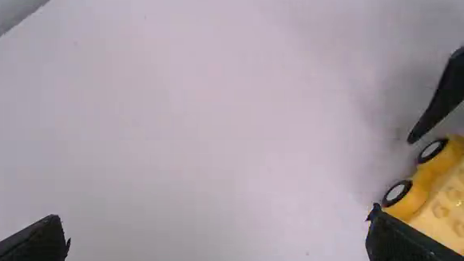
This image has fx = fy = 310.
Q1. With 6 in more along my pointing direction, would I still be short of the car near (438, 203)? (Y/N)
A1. N

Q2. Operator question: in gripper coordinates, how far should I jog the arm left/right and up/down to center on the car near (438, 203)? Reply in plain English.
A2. The sideways and vertical offset from the gripper's axis to the car near (438, 203) is 0.15 m right and 0.07 m down.

